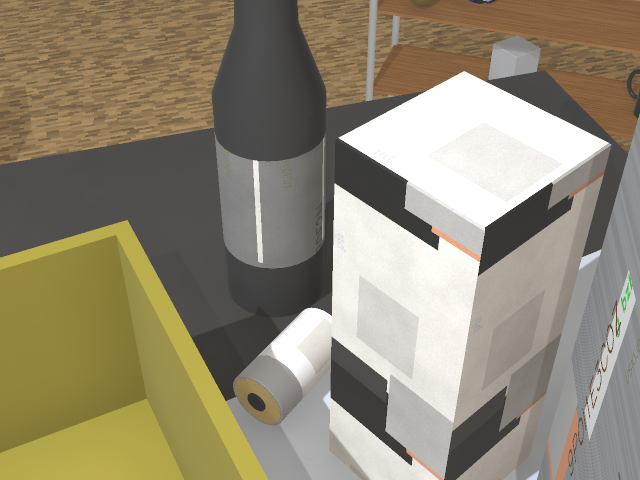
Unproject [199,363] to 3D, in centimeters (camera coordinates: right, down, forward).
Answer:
(-4.7, 4.8, 35.4)

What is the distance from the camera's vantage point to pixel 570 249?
1.180 feet

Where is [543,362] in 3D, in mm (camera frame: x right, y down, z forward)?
(101, 55, 405)

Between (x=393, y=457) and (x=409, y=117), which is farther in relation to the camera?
(x=393, y=457)

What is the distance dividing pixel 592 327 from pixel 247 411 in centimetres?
22.3

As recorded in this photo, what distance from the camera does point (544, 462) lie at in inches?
15.02

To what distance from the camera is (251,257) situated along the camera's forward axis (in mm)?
511

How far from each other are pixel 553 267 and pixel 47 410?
264 millimetres

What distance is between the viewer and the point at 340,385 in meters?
0.423

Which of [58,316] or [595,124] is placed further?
[595,124]

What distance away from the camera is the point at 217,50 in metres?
2.558

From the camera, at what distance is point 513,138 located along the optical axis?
1.106 ft

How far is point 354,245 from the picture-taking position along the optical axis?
360 millimetres

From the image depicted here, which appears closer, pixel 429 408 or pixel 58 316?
pixel 429 408

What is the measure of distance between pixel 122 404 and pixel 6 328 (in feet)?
0.298

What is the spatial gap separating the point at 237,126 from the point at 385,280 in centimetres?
14.1

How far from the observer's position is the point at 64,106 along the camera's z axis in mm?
2334

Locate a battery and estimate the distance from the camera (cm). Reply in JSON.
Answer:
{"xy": [286, 368], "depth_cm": 46.6}
